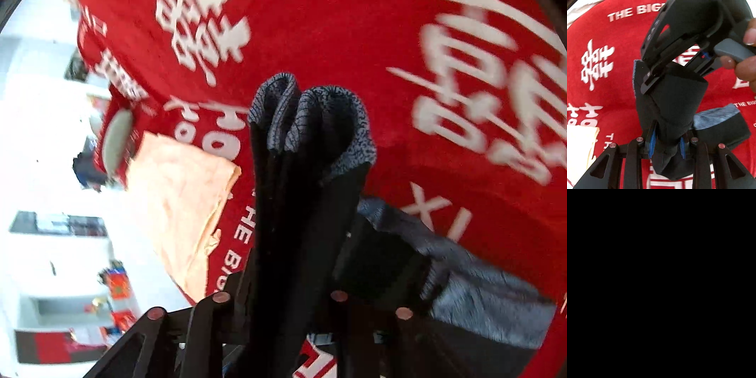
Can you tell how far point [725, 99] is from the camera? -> Roughly 35.8 cm
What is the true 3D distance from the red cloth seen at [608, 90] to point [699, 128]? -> Roughly 36.8 cm
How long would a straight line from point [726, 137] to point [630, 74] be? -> Roughly 38.6 cm
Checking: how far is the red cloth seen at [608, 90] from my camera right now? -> Roughly 33.0 cm
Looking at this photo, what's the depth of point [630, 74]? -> Roughly 30.8 cm
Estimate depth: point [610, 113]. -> Roughly 36.9 cm
